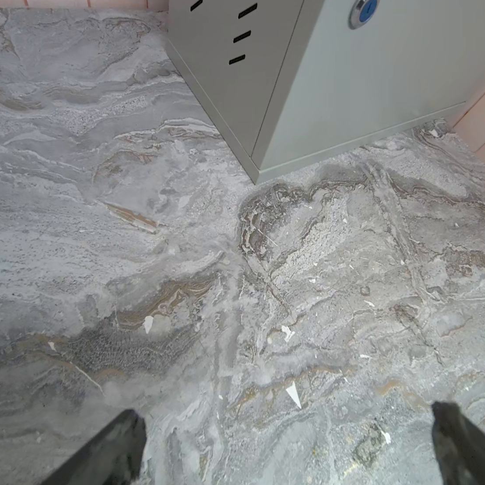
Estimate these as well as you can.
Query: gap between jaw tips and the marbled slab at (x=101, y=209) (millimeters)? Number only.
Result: 249
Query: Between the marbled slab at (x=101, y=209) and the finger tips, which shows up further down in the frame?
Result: the finger tips
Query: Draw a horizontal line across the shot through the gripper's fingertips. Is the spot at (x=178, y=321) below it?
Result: no
